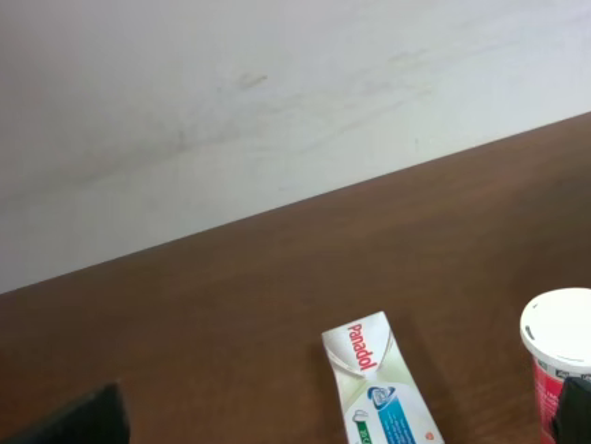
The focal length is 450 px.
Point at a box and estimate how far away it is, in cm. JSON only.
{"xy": [393, 436], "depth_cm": 24.9}
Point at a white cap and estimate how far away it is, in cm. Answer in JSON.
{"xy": [579, 323], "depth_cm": 14.5}
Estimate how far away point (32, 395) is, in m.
0.424
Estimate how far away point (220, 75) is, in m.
0.544
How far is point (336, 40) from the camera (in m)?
0.539
